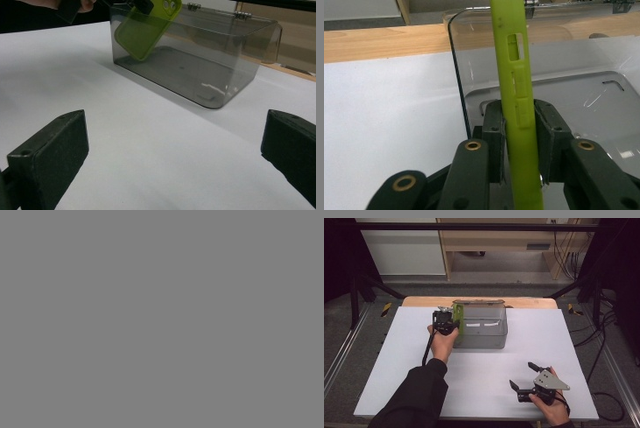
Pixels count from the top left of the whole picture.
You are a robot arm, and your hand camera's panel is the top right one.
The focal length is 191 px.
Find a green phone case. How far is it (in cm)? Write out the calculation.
Pixel: (519, 109)
Edges: (501, 106), (533, 103)
Size in pixels = √((533 − 501)² + (106 − 103)²) = 32 px
Physical size ≈ 1.6 cm
Distance = focal length × physical size ÷ size in pixels = 191 × 1.6 ÷ 32 = 9.6 cm
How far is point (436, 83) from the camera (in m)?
0.23
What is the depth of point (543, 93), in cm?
23.4
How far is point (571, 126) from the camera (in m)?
0.21
